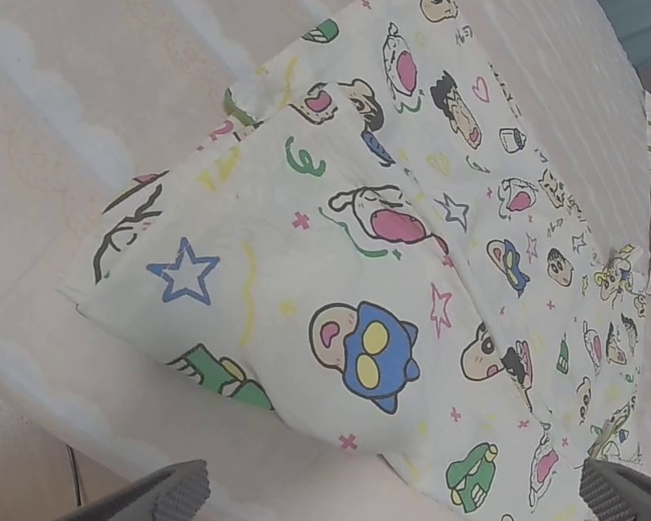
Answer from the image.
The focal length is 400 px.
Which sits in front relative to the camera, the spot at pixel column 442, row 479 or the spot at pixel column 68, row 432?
spot at pixel column 68, row 432

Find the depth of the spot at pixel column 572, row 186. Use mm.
393

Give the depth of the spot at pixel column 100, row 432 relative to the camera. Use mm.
130

